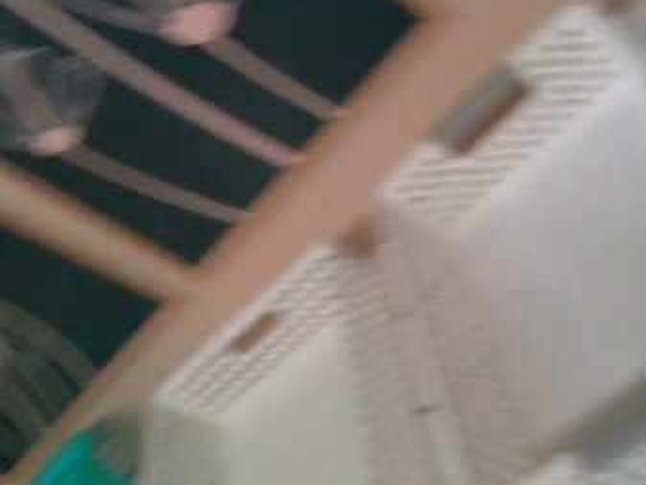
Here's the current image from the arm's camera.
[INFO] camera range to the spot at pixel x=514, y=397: 48.5 centimetres
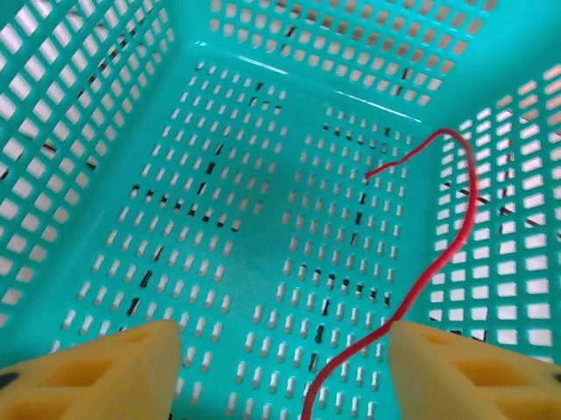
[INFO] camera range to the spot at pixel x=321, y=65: 24.4 centimetres
